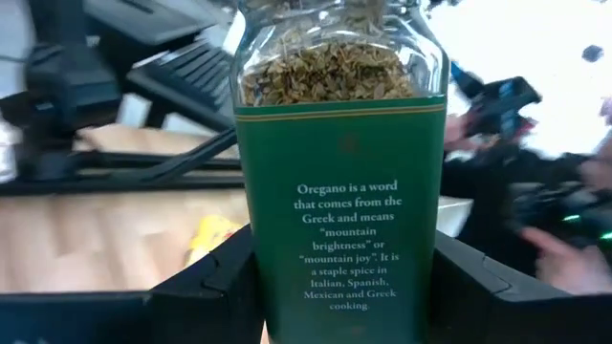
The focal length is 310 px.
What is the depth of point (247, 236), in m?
0.09
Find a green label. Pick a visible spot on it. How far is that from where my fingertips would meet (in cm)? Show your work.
Where the fingertips would meet: pixel (337, 228), depth ≈ 11.0 cm
Green label: pixel (340, 158), depth ≈ 6.4 cm
Forward = object depth − fingertip depth = 6.4 − 11.0 = -4.6 cm
Right of the fingertips ≈ -0.4 cm
Down from the fingertips ≈ -2.2 cm
Straight-line distance = √(forward² + right² + down²) = √((-4.6)² + (-0.4)² + (-2.2)²) = 5.1 cm
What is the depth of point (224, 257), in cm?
7.3
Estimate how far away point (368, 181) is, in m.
0.07
